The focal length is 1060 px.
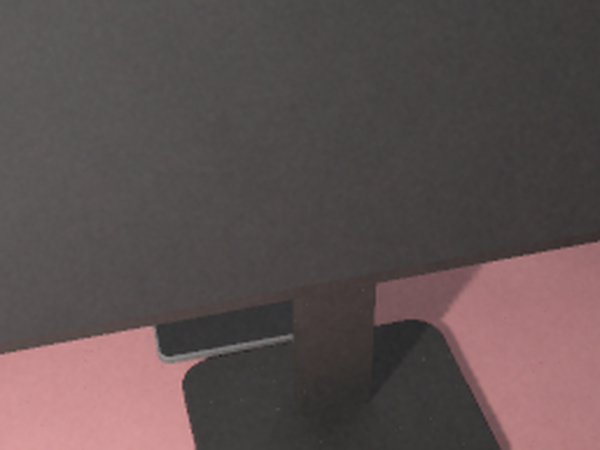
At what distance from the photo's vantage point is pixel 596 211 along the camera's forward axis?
76.0 cm

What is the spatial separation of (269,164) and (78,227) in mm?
122

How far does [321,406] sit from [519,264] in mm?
259

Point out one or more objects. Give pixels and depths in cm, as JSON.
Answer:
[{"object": "monitor", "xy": [297, 89], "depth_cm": 62.5}]

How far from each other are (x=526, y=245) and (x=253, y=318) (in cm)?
26.1

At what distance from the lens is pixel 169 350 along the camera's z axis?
0.888m

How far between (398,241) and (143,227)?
0.578ft

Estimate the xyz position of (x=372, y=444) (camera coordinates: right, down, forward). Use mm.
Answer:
(55, 163, 814)

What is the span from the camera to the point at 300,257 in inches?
28.05

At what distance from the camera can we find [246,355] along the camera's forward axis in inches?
34.72

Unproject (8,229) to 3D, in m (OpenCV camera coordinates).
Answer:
(-0.172, 0.002, 0.636)

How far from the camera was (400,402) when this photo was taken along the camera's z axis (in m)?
0.845

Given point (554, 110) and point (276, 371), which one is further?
point (276, 371)

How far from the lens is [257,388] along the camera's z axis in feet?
2.807

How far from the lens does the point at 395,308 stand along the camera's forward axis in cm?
93.6

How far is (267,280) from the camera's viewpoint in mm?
718
